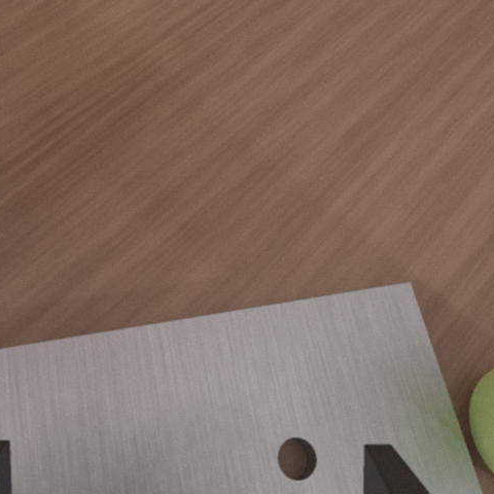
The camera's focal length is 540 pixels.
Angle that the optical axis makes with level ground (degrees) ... 65
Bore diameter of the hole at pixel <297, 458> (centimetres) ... 1.5
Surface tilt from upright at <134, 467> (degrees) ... 90
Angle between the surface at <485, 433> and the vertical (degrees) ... 0
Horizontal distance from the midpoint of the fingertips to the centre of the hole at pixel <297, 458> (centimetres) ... 5.1
